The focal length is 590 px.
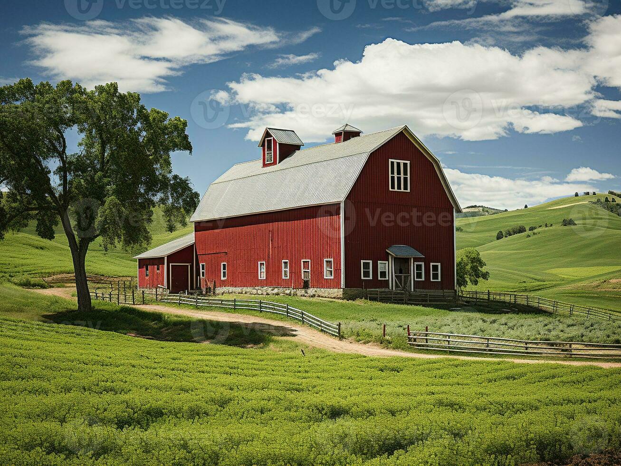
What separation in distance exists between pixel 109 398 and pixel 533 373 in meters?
12.4

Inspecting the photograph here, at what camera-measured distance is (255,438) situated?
11521 mm

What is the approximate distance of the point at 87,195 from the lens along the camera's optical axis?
32.9 meters

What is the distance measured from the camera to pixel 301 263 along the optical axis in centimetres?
4040

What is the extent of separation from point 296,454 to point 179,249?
4079 centimetres

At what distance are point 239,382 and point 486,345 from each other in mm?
12055

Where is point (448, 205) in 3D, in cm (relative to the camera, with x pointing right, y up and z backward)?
(1010, 200, -4349)

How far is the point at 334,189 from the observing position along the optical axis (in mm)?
38691

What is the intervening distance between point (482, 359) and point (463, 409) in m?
8.39

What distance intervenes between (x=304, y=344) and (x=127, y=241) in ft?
41.0

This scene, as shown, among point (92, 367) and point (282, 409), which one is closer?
point (282, 409)

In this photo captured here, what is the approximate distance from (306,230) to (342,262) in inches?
157

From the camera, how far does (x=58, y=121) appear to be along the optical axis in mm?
32623

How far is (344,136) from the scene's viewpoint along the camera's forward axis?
1817 inches

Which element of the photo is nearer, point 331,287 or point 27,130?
point 27,130

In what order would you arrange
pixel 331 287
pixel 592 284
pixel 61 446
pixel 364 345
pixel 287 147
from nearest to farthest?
pixel 61 446
pixel 364 345
pixel 331 287
pixel 287 147
pixel 592 284

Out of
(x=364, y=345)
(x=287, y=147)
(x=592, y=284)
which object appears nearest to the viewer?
(x=364, y=345)

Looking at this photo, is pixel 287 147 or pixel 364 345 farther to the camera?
pixel 287 147

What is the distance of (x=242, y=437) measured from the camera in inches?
450

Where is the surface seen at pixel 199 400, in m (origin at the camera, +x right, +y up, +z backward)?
(-2.64, -3.98, -14.13)

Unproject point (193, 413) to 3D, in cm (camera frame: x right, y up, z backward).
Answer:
(-263, -404, -1330)

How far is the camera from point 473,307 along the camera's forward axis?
132 ft

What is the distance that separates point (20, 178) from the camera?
3196 cm
